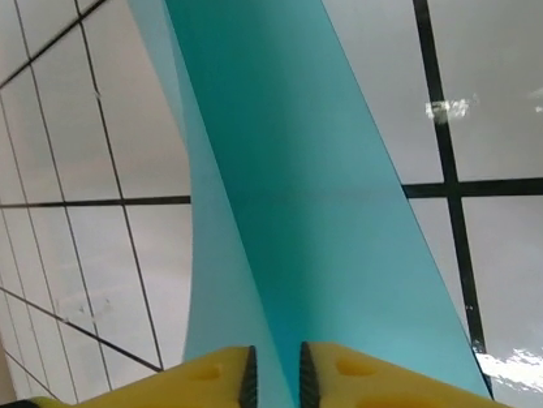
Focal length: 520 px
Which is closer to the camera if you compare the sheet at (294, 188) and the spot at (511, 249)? the spot at (511, 249)
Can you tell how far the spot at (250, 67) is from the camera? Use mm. 173 millimetres
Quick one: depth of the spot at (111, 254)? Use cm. 31.4 centimetres
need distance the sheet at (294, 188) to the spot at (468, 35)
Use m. 0.076 metres
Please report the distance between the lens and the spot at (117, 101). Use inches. 10.1 inches
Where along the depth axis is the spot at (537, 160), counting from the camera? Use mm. 110 millimetres
